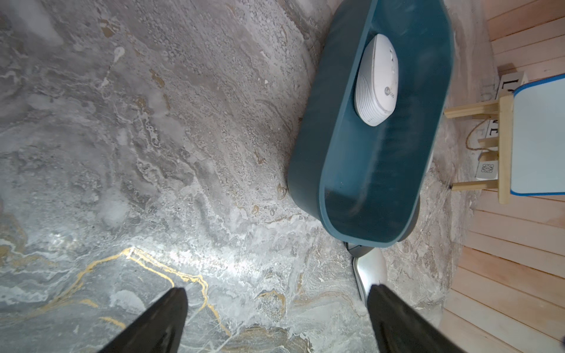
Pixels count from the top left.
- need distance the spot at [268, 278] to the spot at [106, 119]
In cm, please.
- Roughly 19.2cm in a straight line.
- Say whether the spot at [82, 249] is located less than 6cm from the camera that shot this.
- no
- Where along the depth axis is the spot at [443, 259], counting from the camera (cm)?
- About 51.4cm.
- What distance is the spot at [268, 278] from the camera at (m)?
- The camera is 0.216m from the spot at [268, 278].
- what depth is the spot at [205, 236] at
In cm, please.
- Roughly 17.3cm from the viewpoint.
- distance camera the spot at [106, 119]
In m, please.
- Estimated at 0.128m.
